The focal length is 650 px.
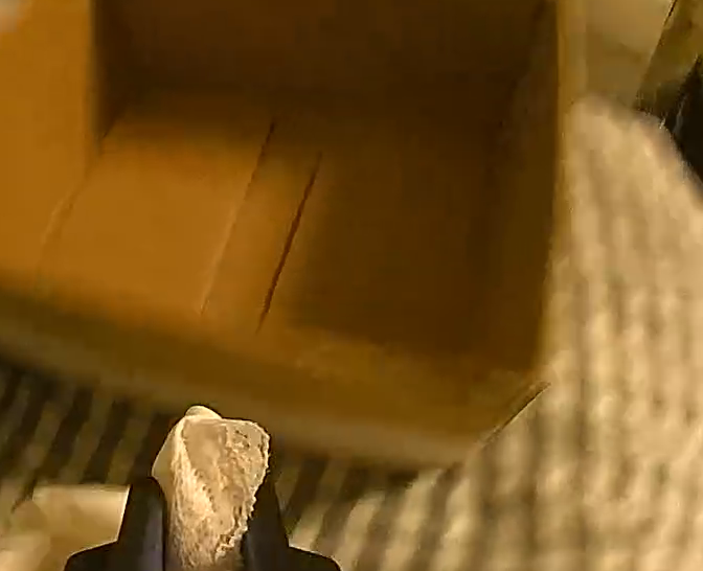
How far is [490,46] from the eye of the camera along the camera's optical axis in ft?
0.92

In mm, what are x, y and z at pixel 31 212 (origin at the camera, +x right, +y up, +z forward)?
(-140, 34, 261)

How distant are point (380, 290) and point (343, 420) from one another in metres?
0.09

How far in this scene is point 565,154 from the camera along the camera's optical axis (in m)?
0.19

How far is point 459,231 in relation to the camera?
0.963 ft

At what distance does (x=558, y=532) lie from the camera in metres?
0.20

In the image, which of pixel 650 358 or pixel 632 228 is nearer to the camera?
pixel 650 358

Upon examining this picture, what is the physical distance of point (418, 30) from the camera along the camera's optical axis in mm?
281

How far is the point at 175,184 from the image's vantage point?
301mm

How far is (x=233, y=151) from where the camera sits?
1.024ft

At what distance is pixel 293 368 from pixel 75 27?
0.21m

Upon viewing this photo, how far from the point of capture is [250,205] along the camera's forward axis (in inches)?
11.69

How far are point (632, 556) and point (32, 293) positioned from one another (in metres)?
0.20

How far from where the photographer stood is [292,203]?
299 mm

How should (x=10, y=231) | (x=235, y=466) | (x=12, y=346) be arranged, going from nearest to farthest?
1. (x=235, y=466)
2. (x=12, y=346)
3. (x=10, y=231)

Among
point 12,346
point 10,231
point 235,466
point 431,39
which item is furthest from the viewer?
point 431,39

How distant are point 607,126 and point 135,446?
28.5 cm

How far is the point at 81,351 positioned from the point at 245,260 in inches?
3.88

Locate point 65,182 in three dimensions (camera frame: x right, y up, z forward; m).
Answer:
(-0.136, 0.052, 0.287)

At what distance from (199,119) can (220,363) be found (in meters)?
0.18

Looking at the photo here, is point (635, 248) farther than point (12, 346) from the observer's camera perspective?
Yes

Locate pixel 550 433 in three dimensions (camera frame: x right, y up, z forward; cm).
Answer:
(7.9, -5.5, 23.7)
